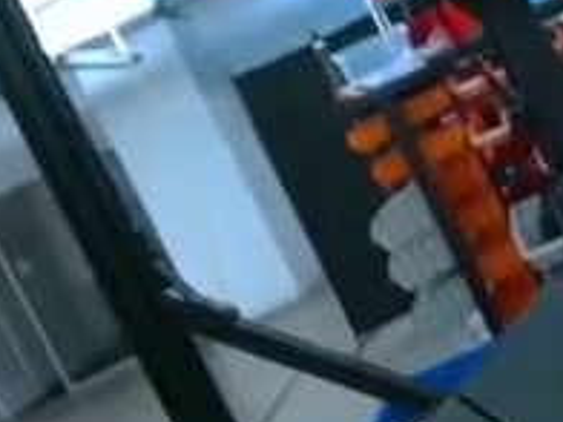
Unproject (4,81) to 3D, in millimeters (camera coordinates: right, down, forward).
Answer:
(-209, -102, 779)

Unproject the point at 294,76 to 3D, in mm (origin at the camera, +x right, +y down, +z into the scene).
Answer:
(86, -714, 4981)

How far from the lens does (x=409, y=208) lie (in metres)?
3.23

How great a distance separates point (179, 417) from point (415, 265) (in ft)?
8.35

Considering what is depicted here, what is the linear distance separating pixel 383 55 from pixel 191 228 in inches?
78.91

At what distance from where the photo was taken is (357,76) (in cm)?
339.6

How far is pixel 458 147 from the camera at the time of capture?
300.9 cm

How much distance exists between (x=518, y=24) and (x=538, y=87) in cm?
5.1

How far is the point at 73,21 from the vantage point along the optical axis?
517.6cm

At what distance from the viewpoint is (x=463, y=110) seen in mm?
2862

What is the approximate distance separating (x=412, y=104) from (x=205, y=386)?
2373mm

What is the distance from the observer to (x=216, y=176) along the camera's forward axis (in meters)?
5.08

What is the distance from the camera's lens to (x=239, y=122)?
5093 millimetres

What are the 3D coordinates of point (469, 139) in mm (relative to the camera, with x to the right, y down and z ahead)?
(588, -223, 2847)

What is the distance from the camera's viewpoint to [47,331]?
5160 mm

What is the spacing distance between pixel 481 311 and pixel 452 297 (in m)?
0.17

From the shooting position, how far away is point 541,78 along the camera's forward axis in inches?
27.20
